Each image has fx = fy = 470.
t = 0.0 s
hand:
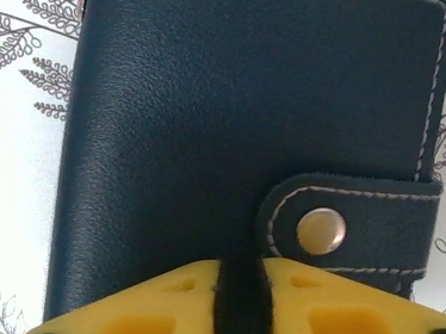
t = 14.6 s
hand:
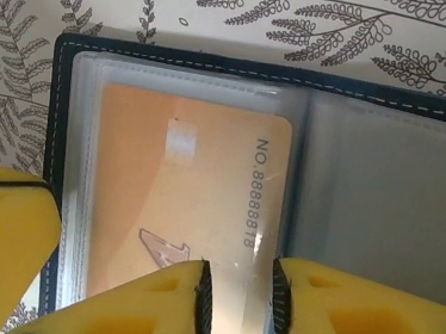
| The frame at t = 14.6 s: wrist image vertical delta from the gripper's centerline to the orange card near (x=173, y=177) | 7 mm up. |
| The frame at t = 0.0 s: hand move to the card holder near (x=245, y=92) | 1 mm right, 33 mm up and 19 mm forward. |
